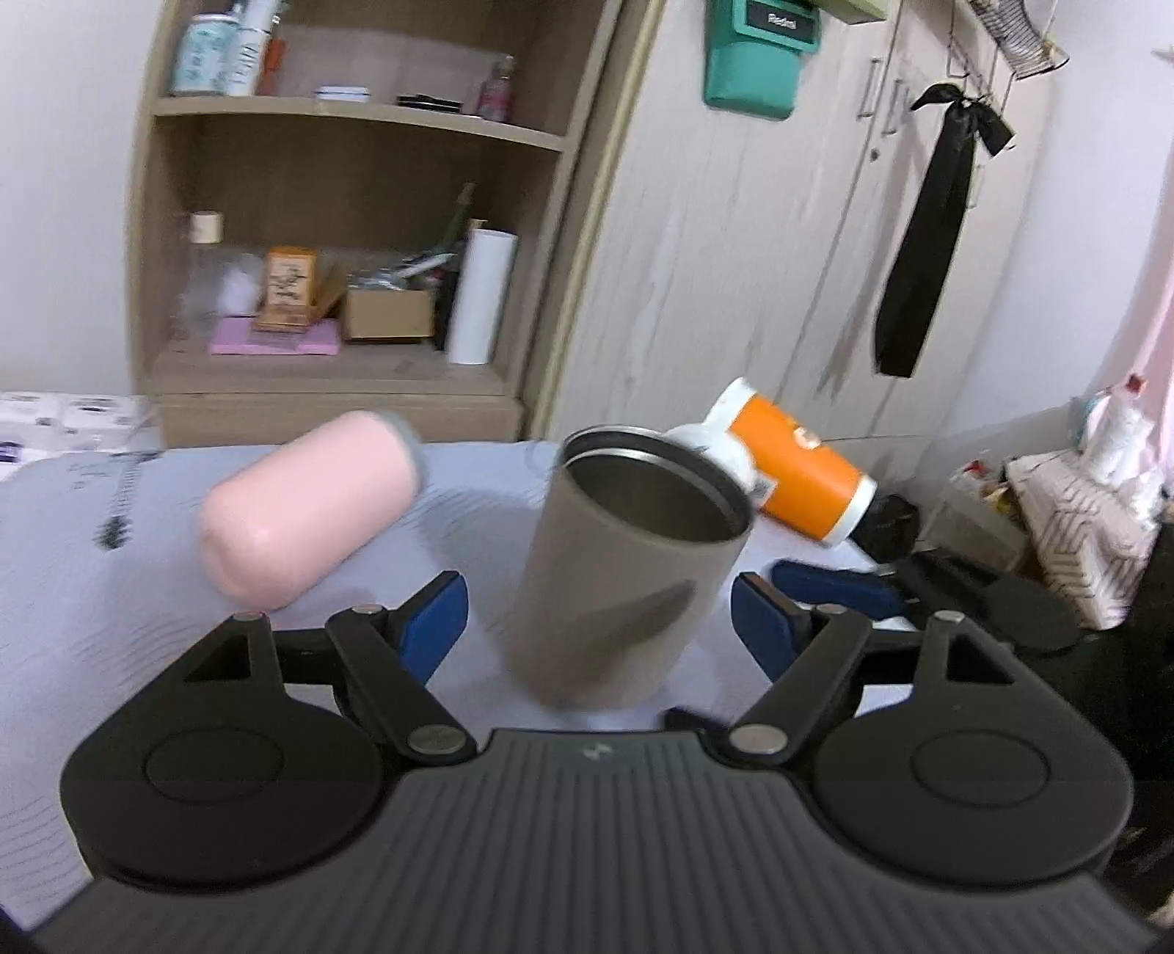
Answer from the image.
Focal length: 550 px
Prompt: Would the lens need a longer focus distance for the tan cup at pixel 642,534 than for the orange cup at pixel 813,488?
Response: No

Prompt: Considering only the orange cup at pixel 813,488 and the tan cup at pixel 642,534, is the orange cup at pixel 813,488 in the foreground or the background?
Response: The background

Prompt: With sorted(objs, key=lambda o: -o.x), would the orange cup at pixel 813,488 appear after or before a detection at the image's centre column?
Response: Before

